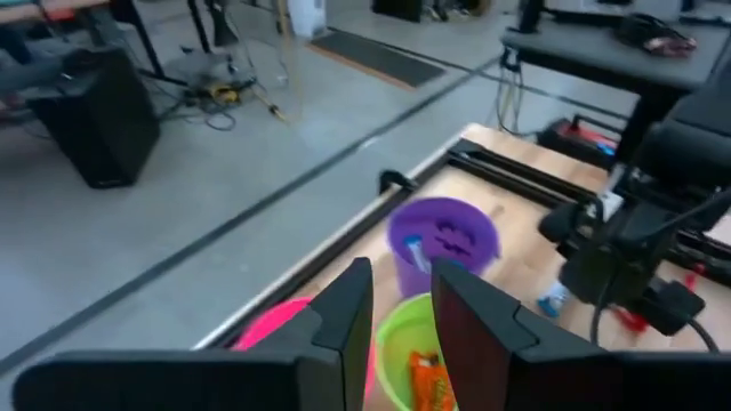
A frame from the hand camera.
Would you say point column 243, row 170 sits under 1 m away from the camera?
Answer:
no
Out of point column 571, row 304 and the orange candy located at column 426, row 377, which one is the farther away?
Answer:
point column 571, row 304
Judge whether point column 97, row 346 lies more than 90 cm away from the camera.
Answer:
yes
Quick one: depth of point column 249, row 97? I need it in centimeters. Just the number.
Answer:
293.6
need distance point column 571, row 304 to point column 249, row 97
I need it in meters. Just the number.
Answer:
2.892
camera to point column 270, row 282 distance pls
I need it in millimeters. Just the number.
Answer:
1612
